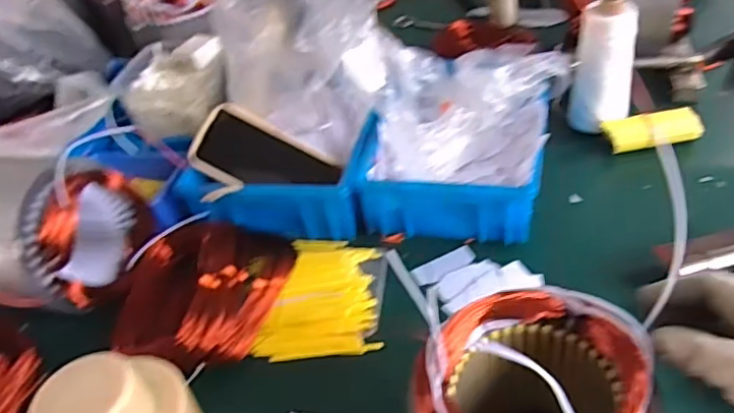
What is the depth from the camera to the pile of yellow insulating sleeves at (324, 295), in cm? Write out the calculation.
Edge pixels: (252, 344), (381, 344)
Real size across the line of sight ≈ 13.7 cm
Size in pixels = 381 - 252 = 129 px
Focal length ≈ 570 px
Depth = focal length × real size / size in pixels = 570 × 13.7 / 129 = 60.5 cm
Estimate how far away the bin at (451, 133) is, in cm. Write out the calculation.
Edge pixels: (367, 229), (566, 58)
Real size across the line of sight ≈ 32.3 cm
Size in pixels = √((566 - 367)² + (229 - 58)²) = 262 px
Depth = focal length × real size / size in pixels = 570 × 32.3 / 262 = 70.3 cm
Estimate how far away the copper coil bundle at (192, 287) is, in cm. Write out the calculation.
Edge pixels: (230, 224), (183, 372)
Real size across the line of sight ≈ 16.3 cm
Size in pixels = √((230 - 183)² + (372 - 224)²) = 155 px
Depth = focal length × real size / size in pixels = 570 × 16.3 / 155 = 59.9 cm
